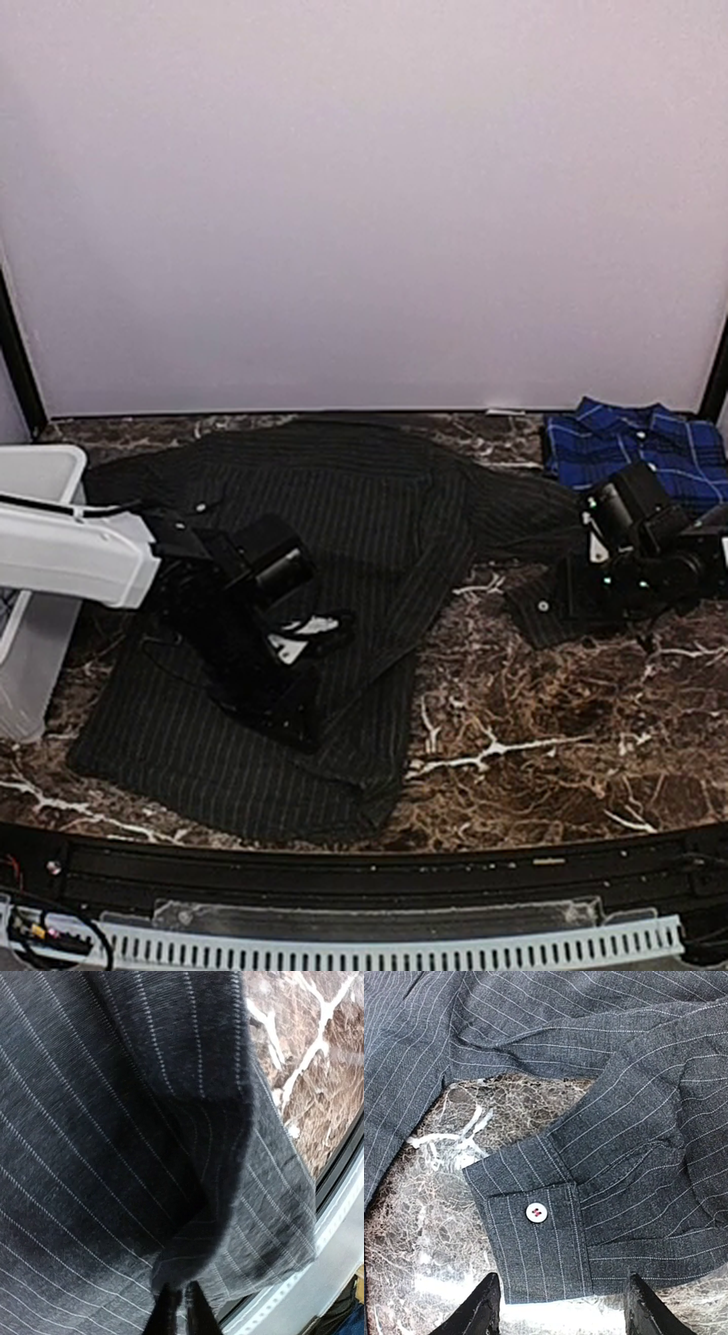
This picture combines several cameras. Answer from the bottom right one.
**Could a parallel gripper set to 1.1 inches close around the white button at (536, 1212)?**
Yep

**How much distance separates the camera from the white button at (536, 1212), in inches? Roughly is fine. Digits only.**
5

